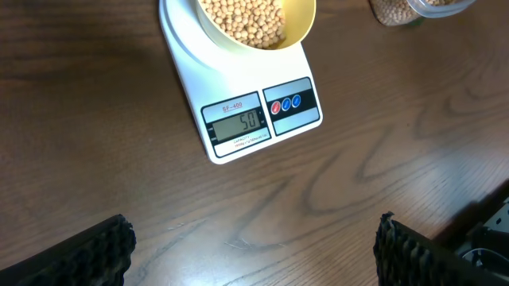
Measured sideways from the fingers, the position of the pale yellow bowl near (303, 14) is 47 millimeters to the right.
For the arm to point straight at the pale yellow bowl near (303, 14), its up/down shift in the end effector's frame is 74 millimeters up.
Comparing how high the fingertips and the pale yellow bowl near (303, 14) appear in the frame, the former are lower.
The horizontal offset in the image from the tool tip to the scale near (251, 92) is 6 millimeters to the left.
